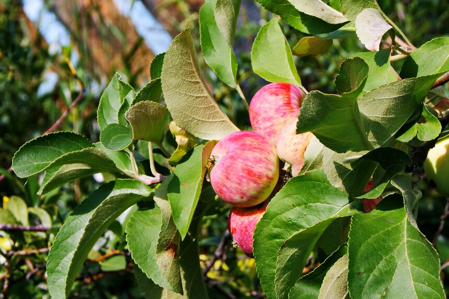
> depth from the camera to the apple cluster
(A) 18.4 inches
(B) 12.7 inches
A
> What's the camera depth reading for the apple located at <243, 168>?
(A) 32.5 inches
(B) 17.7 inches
B
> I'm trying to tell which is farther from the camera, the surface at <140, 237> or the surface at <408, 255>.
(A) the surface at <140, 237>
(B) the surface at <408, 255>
A
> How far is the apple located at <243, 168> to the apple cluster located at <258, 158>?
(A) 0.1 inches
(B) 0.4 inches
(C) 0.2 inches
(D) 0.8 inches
D
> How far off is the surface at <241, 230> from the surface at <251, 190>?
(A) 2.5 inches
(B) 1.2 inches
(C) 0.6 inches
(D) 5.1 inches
B
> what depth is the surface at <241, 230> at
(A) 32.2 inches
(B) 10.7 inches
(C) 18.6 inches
C
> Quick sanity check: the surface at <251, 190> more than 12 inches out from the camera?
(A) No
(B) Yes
B
